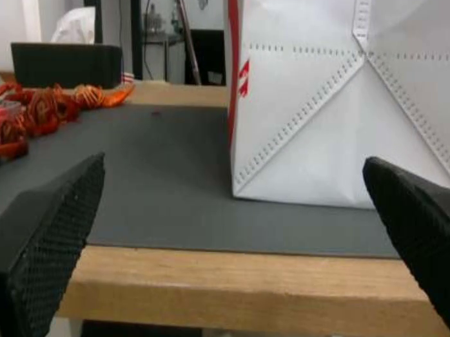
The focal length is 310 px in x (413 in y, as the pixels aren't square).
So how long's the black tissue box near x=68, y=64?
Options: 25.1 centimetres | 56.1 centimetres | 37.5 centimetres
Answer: 25.1 centimetres
